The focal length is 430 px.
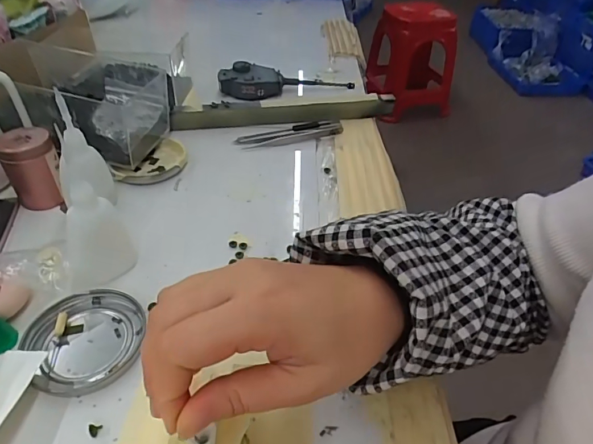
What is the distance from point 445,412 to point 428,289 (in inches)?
4.11

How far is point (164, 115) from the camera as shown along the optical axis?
1.610 feet

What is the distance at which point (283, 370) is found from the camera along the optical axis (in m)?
0.195

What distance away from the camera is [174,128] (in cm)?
52.0

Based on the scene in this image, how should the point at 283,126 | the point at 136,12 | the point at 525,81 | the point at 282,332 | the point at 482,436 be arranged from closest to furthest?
the point at 282,332, the point at 482,436, the point at 283,126, the point at 136,12, the point at 525,81

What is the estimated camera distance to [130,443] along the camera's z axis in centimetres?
24.7

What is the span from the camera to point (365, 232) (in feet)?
0.722

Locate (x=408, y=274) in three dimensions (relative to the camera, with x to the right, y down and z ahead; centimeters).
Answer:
(5.3, 2.5, 20.4)

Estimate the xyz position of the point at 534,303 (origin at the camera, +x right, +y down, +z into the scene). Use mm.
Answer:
(175, 60, 319)

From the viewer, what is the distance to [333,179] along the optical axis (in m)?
0.448

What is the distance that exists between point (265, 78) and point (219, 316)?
46.2cm

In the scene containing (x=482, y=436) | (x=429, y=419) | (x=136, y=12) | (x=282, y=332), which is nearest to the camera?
(x=282, y=332)

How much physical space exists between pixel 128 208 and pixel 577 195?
37.4 cm

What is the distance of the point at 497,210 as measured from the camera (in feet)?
1.117

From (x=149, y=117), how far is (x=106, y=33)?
57.6 cm

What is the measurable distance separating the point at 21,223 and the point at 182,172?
154 millimetres

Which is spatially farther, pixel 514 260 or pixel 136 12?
pixel 136 12

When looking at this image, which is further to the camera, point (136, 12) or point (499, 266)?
point (136, 12)

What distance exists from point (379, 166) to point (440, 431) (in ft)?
0.943

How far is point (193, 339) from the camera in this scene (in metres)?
0.176

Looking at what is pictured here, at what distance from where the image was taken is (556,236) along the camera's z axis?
0.987ft

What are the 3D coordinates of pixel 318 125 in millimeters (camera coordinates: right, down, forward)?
(27, -116, 520)

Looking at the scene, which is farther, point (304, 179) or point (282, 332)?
point (304, 179)
